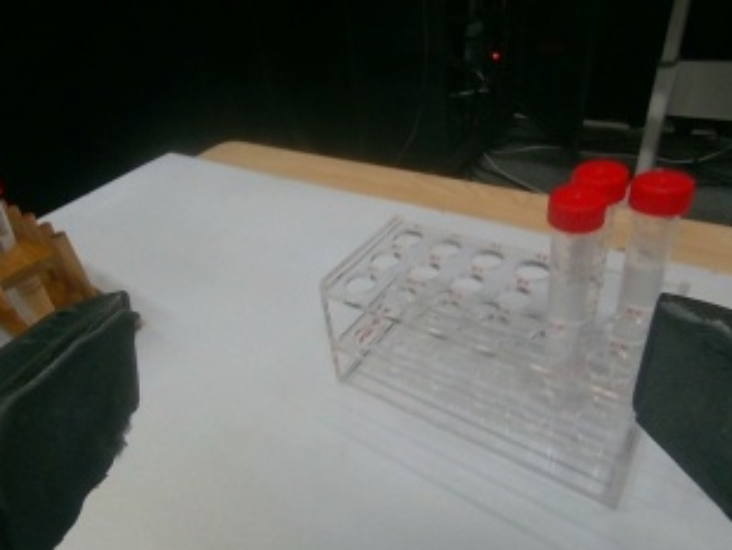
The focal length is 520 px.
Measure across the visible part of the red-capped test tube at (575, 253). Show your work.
Physical size ≈ 6.8 cm
Endpoints: (574, 355), (577, 188)
Size in pixels = √((577 − 574)² + (355 − 188)²) = 167 px
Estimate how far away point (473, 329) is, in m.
0.231
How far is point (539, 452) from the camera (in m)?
0.252
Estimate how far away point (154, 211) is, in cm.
53.8
